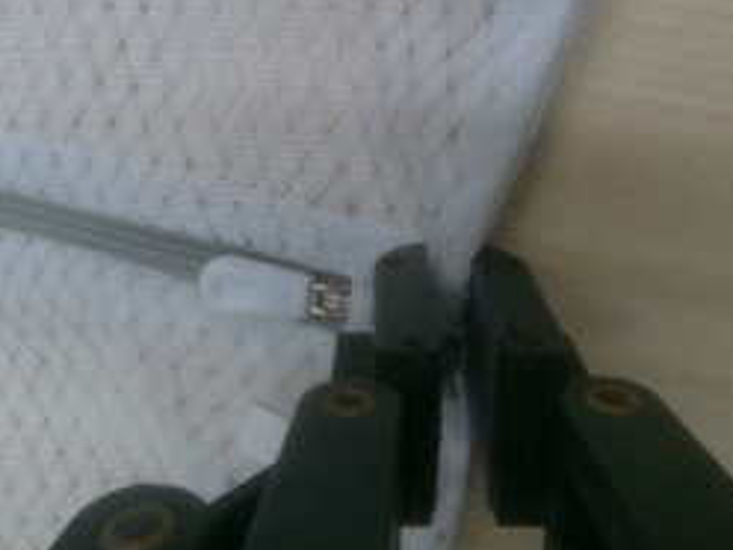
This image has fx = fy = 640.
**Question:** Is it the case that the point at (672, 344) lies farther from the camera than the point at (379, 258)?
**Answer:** Yes.

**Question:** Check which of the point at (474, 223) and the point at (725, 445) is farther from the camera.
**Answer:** The point at (725, 445).

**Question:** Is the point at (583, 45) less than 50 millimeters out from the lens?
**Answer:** No.

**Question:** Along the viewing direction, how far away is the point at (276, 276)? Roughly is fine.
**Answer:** 100 millimeters.

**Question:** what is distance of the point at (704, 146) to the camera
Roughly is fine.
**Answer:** 104 millimeters.

